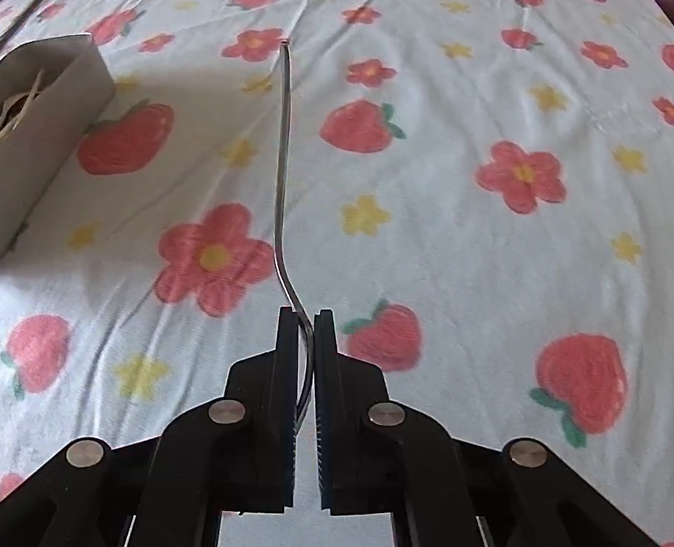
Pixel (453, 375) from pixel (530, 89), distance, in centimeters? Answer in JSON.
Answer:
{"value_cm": 21.8}
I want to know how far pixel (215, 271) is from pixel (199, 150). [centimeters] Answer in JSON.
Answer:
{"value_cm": 9.7}
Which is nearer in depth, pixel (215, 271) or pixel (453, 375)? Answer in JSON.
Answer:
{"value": "pixel (453, 375)"}
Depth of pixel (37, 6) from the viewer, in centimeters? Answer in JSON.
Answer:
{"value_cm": 50.2}
